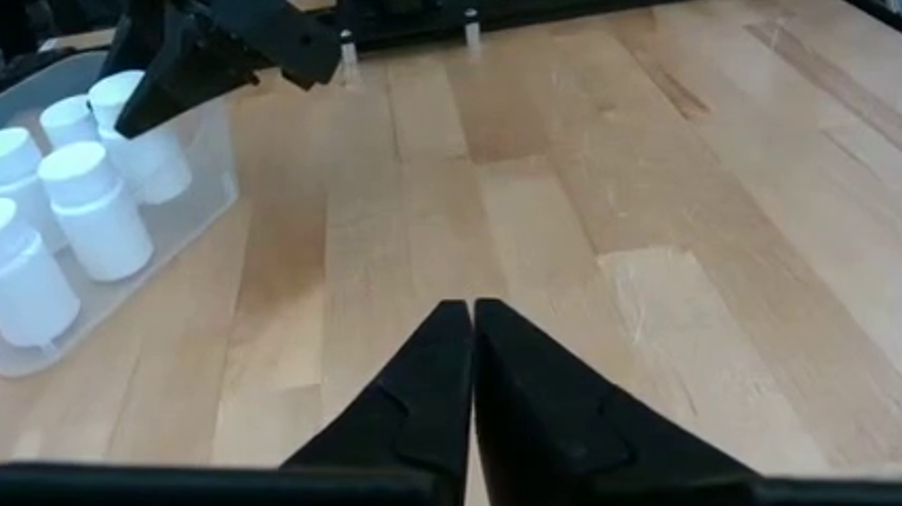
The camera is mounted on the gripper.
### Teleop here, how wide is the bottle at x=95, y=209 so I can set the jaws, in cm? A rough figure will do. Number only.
4

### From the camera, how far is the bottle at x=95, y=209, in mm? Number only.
354

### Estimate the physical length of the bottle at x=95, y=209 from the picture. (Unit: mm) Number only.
74

